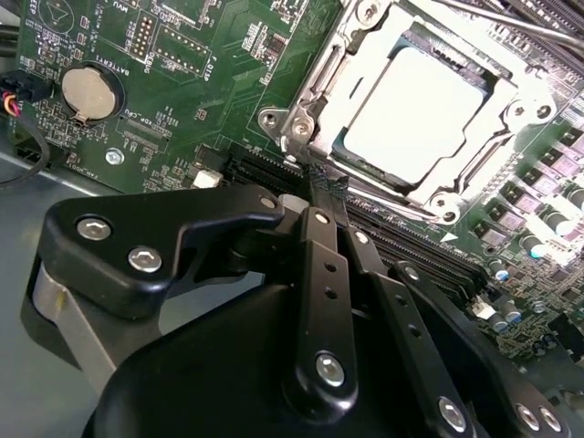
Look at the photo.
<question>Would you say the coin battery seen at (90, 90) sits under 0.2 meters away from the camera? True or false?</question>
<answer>True</answer>
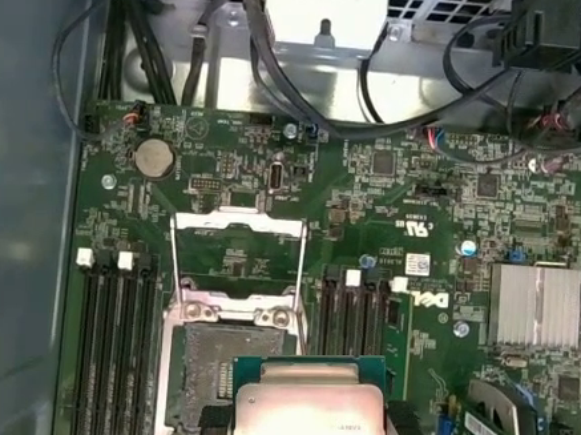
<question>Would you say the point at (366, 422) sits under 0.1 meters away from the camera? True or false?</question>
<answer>False</answer>
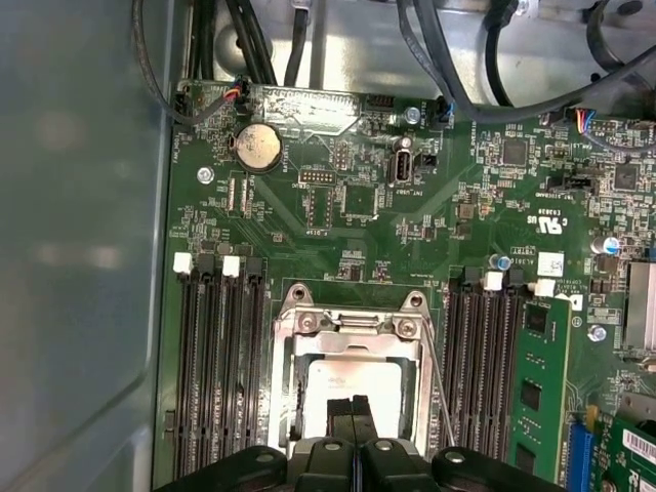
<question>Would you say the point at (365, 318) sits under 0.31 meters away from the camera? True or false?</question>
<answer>True</answer>
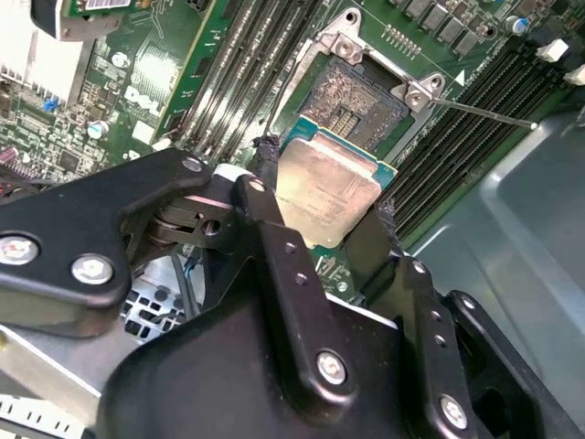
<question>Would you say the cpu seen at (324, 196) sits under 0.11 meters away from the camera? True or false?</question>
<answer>False</answer>
